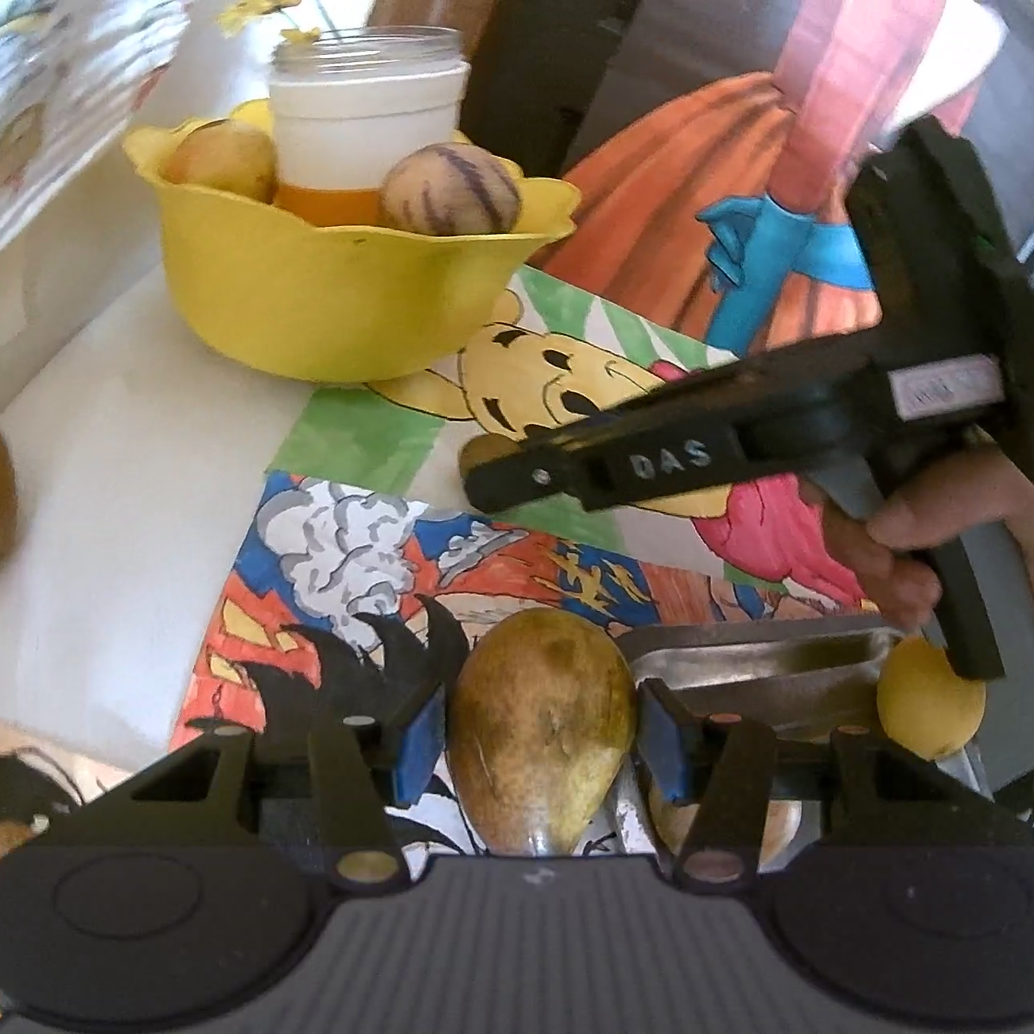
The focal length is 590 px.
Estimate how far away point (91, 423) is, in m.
0.186
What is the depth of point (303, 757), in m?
0.087
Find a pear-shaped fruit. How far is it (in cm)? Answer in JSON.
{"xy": [541, 732], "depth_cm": 12.3}
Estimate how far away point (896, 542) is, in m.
0.163
